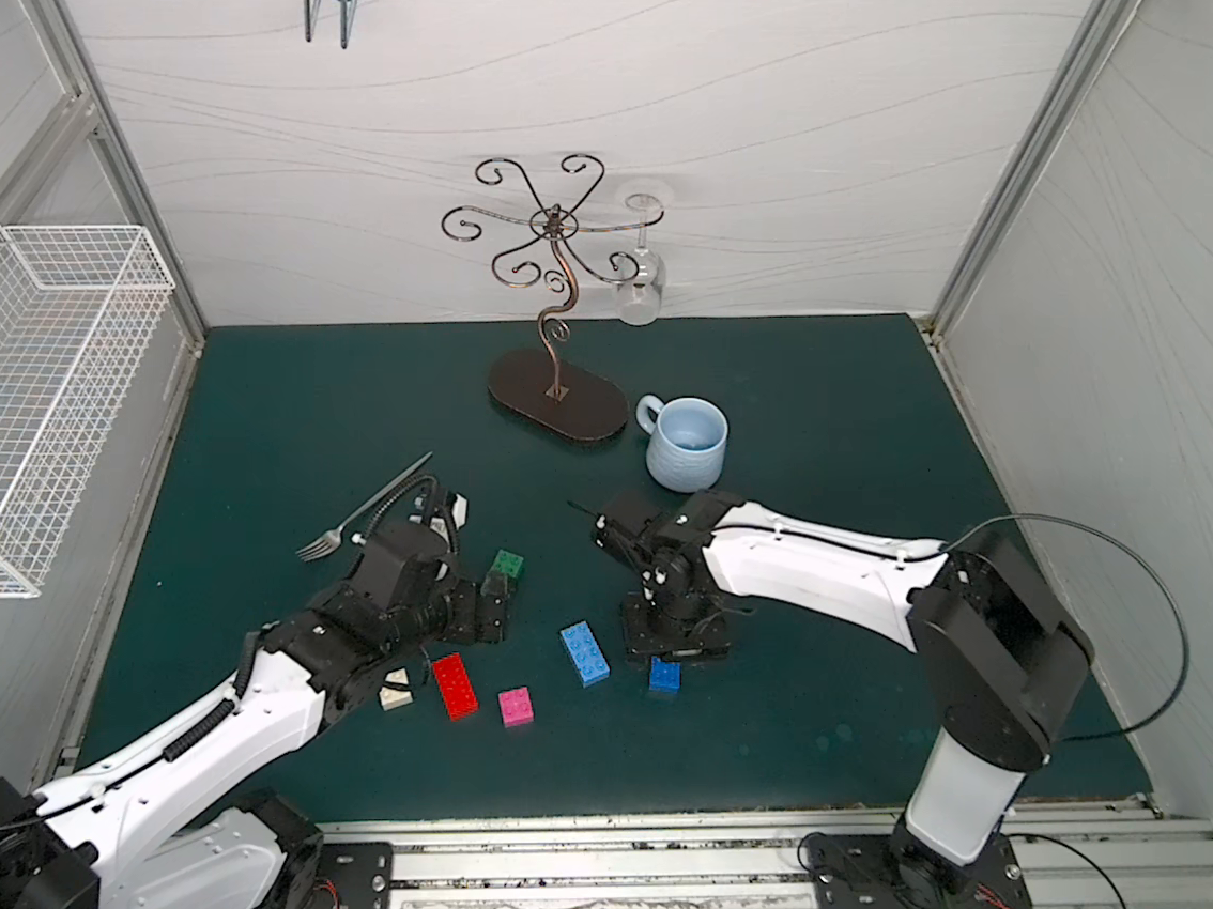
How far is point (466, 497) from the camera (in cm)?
79.6
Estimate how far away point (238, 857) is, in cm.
59.4
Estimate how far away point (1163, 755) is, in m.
0.83
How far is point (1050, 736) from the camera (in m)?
0.47
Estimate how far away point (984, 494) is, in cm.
106.9
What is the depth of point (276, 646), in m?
0.59
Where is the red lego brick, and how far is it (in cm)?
(461, 700), 85.1 cm
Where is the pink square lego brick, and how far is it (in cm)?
(516, 705), 85.0 cm
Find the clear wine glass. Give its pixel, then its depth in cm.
(640, 286), 100.5 cm
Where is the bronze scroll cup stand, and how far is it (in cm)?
(544, 395), 113.0 cm
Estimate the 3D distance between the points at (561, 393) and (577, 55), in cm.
44.8
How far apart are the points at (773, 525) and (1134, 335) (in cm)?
56.8
